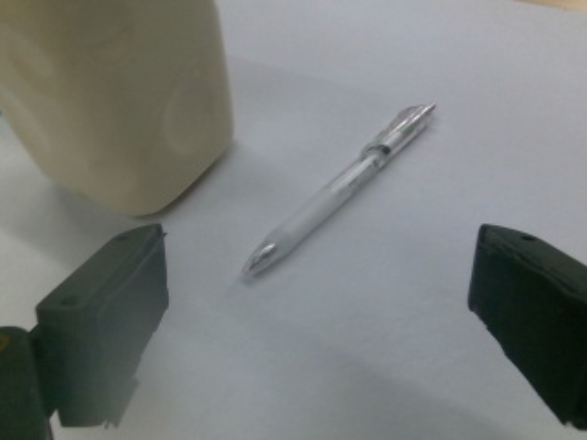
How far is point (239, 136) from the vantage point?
0.223m

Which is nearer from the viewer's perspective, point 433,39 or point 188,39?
point 188,39

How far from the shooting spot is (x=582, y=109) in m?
0.233

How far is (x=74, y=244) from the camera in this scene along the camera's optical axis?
0.573 feet

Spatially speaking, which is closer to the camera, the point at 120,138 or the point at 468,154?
the point at 120,138

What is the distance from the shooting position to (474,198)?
0.619 feet

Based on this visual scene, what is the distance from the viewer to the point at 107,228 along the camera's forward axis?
180mm

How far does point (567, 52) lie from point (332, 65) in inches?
6.29

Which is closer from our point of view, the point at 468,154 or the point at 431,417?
the point at 431,417

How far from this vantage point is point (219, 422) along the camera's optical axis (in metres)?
0.128

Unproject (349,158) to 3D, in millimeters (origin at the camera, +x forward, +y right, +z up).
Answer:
(209, 29, 32)

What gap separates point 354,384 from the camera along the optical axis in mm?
135

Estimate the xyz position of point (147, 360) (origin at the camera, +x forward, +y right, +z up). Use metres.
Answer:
(0.141, -0.052, -0.051)

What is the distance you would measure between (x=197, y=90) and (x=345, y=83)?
0.122 metres

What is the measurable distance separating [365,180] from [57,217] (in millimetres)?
149

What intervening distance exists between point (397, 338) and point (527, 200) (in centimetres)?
9.8

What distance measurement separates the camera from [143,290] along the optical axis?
85 mm
